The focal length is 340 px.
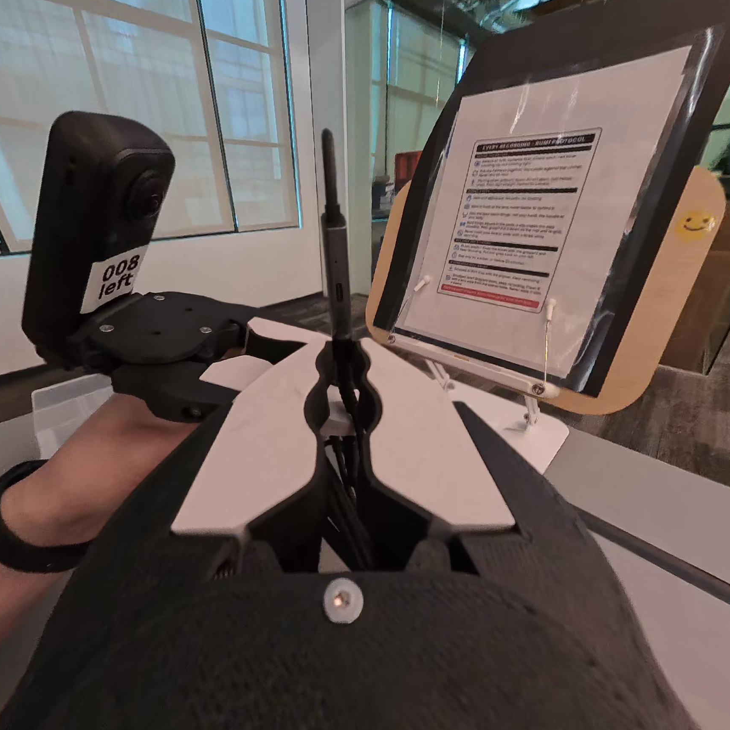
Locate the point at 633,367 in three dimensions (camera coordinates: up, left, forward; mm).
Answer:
(-2, -243, 326)

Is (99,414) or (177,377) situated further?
(99,414)

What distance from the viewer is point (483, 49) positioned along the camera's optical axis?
1.573ft

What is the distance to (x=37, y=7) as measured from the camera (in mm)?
1805

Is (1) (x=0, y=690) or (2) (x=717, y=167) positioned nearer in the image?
(1) (x=0, y=690)

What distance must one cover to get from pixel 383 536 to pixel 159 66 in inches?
132.72

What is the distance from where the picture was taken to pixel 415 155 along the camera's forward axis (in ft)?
12.178

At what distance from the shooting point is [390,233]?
0.495 meters

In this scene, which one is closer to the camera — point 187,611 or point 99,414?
point 187,611

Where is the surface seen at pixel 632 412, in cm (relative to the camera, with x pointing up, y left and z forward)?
(-24.2, -134.9, 182.1)

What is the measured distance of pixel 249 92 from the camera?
277.2 cm

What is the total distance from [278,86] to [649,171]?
3610 millimetres

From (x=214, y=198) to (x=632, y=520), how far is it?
326.4cm

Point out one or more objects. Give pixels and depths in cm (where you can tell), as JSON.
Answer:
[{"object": "black usb-c cable", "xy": [348, 390]}, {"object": "yellow smiley sticker", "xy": [696, 223], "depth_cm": 30.0}, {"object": "hub", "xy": [336, 272], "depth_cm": 12.9}, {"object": "black cable stub", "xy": [329, 167]}, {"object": "clear stand", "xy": [509, 219]}]

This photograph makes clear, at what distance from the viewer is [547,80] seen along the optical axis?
0.359 metres

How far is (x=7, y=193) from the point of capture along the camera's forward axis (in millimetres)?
1911

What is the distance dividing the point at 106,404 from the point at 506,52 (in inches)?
22.53

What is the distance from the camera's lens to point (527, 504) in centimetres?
7.0
